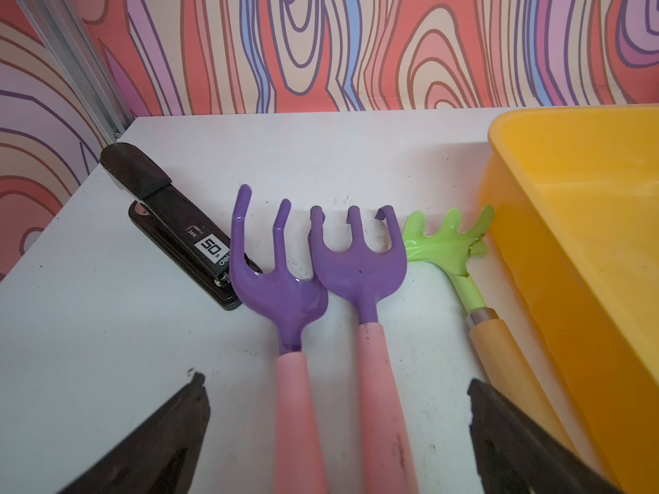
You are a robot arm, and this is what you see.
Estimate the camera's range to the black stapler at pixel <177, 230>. Approximately 189 mm
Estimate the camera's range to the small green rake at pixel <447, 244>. Approximately 220 mm
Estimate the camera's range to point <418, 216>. Approximately 207 mm
